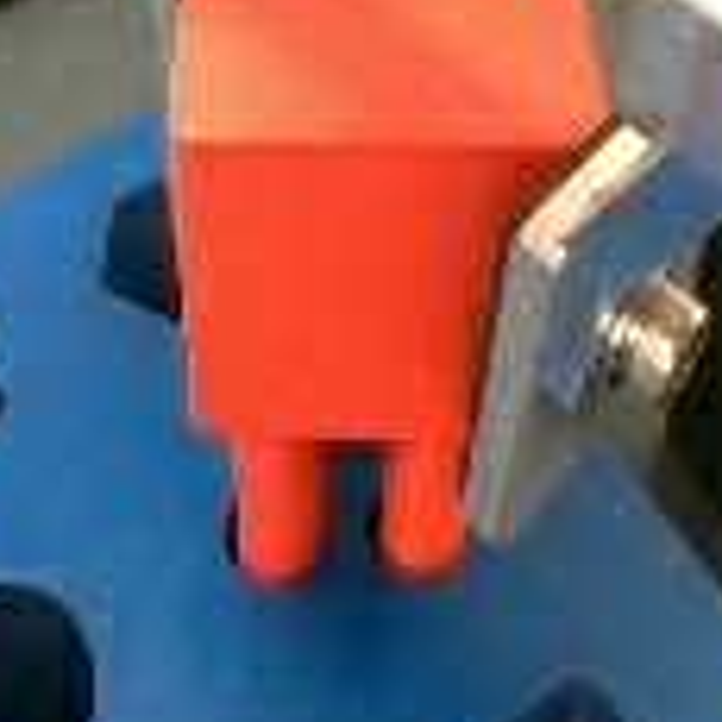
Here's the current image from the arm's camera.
Q: What's the distance between pixel <160, 605> and pixel <273, 637> (millimetres)? Leave out the unit.
A: 22
Q: Which has the lower depth value, pixel <718, 317> or pixel <599, 530>?
A: pixel <599, 530>
Q: farther from camera: pixel <398, 147> or pixel <160, 605>?
A: pixel <160, 605>
